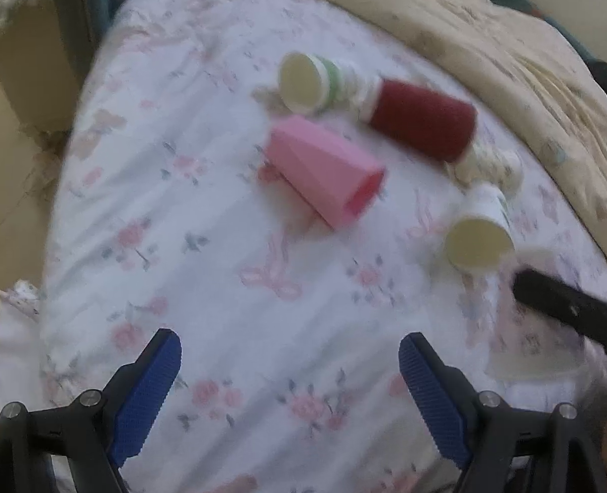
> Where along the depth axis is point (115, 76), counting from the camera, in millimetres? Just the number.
270
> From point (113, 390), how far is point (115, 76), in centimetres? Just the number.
35.1
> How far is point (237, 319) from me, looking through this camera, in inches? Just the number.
8.3
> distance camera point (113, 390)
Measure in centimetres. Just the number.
7.0
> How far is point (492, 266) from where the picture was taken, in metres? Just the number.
0.263
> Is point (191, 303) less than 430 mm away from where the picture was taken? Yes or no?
Yes
